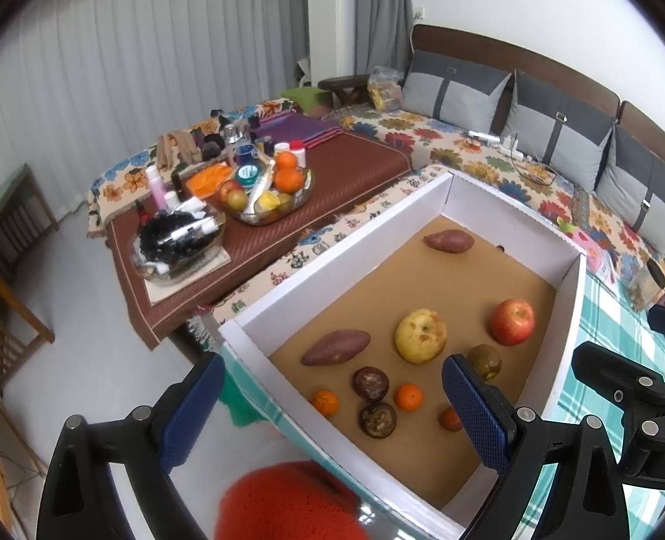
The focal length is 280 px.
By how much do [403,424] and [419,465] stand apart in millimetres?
54

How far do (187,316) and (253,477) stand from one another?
396mm

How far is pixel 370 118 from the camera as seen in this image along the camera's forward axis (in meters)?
1.20

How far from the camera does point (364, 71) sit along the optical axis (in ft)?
4.58

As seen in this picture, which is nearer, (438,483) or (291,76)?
(438,483)

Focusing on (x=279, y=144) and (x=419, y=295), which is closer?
(x=419, y=295)

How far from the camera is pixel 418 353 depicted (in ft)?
0.98

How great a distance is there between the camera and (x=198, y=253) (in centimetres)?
50.0

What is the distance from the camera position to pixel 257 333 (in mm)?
289

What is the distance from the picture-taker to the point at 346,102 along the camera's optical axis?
4.299 feet

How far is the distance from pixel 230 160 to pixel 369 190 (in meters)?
0.44

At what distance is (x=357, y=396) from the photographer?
30.0cm

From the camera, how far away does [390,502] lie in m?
0.15

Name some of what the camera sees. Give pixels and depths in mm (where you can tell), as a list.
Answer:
- glass fruit bowl (272, 196)
- red apple (511, 321): 311 mm
- white box (290, 286): 293 mm
- yellow apple (421, 336): 302 mm

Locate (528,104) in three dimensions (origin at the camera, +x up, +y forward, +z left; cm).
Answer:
(81.5, 90.3, -95.0)

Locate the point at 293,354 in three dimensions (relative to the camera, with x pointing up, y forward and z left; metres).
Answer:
(-0.108, 0.339, 0.049)

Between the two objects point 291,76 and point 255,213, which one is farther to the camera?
point 291,76

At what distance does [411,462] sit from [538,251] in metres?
0.42
